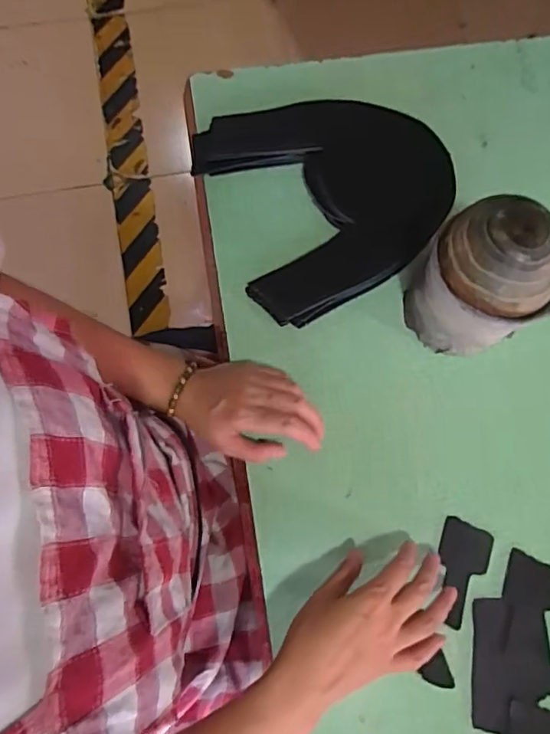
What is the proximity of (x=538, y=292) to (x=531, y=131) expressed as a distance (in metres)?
0.304

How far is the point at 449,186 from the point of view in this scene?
58.1 cm

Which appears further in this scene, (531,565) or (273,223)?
(273,223)

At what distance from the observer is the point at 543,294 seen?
0.421m

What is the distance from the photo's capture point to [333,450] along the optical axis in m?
0.529

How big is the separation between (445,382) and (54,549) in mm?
407

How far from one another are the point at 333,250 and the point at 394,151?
0.129m

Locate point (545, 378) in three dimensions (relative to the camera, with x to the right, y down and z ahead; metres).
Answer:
(0.272, 0.011, 0.557)

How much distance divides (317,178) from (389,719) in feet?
1.713

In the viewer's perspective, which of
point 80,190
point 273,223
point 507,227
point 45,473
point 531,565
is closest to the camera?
point 45,473

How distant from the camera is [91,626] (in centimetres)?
27.1

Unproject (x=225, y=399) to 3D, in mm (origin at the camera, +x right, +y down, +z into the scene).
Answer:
(-44, 29, 494)

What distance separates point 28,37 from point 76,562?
1573 millimetres

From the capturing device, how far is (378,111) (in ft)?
1.964

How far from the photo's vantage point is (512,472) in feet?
1.762

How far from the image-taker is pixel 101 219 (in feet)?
4.483

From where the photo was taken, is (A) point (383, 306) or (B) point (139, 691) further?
(A) point (383, 306)

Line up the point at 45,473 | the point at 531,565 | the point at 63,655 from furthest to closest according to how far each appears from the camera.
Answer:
1. the point at 531,565
2. the point at 45,473
3. the point at 63,655

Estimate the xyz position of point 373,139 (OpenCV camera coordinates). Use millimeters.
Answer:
(106, -244, 594)

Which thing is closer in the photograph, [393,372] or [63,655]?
[63,655]

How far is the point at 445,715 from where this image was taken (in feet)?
1.572

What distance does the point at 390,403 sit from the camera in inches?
21.37

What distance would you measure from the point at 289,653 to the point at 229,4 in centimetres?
172.9
